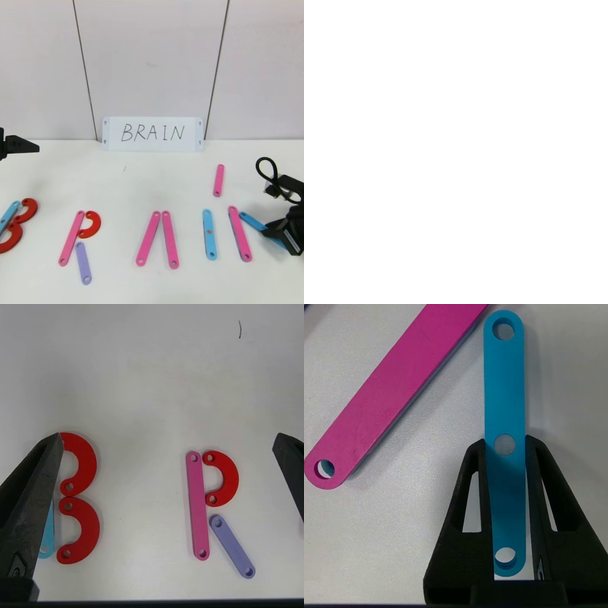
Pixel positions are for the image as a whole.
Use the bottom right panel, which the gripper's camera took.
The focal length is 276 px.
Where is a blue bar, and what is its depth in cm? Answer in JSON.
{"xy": [504, 410], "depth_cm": 12.5}
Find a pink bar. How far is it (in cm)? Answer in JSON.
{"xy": [397, 392], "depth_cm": 12.1}
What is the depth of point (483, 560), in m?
0.08
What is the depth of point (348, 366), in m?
0.13
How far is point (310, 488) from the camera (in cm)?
14.0
